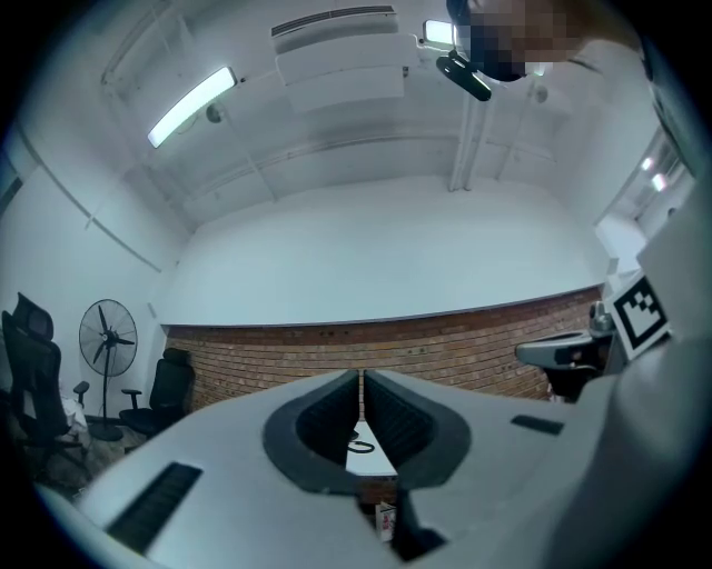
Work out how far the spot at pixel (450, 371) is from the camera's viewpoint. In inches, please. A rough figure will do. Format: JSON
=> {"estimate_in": 38}
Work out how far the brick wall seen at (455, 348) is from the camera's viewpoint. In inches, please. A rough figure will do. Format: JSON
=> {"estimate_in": 40}
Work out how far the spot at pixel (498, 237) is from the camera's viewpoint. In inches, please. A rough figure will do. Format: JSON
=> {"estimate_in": 48}
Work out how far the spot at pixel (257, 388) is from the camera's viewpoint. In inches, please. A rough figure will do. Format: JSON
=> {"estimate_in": 43}
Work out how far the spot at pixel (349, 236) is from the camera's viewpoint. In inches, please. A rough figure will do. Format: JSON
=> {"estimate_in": 56}
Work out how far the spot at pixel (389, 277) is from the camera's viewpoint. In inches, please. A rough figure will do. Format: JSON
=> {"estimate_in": 47}
